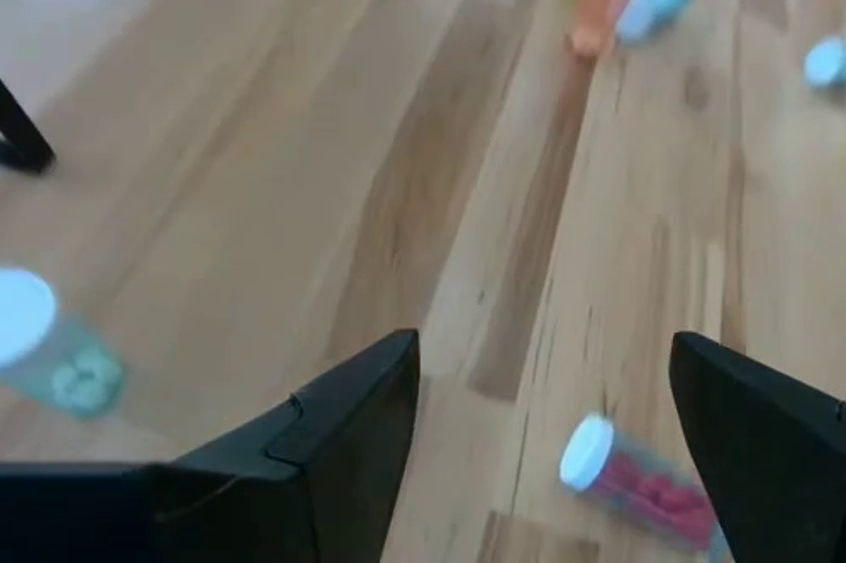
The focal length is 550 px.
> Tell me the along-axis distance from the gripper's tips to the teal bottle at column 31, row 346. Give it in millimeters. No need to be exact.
Around 24 mm.
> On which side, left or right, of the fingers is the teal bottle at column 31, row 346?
Left.
